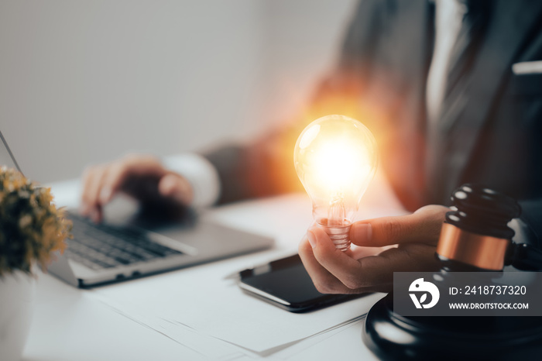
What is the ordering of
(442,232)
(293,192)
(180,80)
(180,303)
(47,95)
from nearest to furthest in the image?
(442,232), (180,303), (293,192), (47,95), (180,80)

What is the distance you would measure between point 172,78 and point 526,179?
4.95 feet

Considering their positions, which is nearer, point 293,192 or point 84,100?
point 293,192

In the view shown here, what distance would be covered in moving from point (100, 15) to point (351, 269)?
5.54ft

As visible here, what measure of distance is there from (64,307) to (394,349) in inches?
12.8

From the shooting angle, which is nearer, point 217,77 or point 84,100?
point 84,100

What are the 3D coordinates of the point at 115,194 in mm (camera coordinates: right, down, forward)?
(-283, 26, 858)

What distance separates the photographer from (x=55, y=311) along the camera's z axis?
47 centimetres

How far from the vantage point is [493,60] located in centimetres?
92

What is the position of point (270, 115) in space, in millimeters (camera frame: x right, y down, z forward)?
(-2, -320, 2328)

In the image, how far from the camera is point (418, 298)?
39 cm

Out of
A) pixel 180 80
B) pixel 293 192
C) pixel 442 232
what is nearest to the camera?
pixel 442 232

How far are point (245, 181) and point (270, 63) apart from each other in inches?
54.1

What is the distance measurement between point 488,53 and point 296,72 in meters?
1.22

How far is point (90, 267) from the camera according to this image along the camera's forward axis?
57 cm

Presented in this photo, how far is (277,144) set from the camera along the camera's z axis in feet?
3.88

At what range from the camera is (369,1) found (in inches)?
53.4

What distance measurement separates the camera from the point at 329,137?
437 mm

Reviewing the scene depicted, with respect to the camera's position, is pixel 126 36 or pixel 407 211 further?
pixel 126 36

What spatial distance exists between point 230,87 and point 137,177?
56.4 inches

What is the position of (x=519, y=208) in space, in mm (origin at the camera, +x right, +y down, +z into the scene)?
(188, 21, 355)

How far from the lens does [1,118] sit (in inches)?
19.3

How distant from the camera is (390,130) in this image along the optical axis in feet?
4.14
